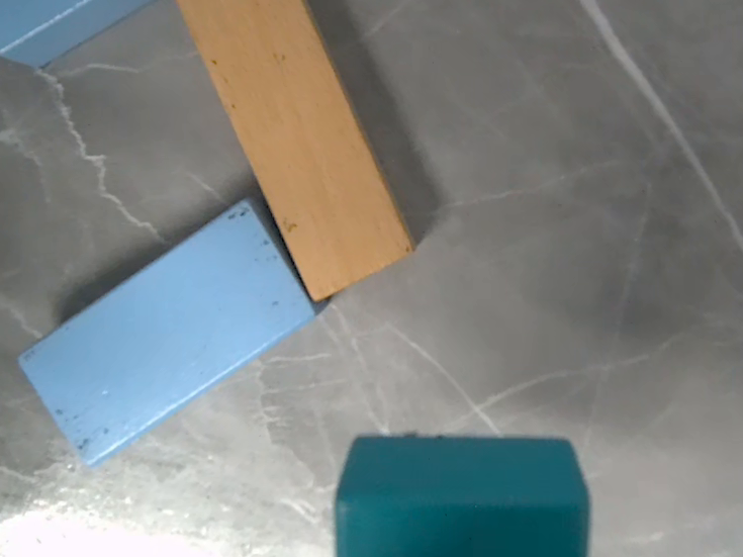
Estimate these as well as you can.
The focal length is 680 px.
**Question:** Switching this landscape shot to portrait by rotating it 90 degrees to the right, is the light blue brick seen at (216, 300) above or below the teal block seen at (458, 516)?
**Answer:** Above

**Question:** To guide a person at the camera from the light blue brick seen at (216, 300) to the teal block seen at (458, 516), do I say go right or left?
**Answer:** Right

**Question:** Does the teal block seen at (458, 516) miss out on being the less distant of it and the light blue brick seen at (216, 300) from the lens?
**Answer:** No

**Question:** If a background remover erased everything farther away than the nearer of the teal block seen at (458, 516) and the light blue brick seen at (216, 300), would the teal block seen at (458, 516) be erased?
**Answer:** No

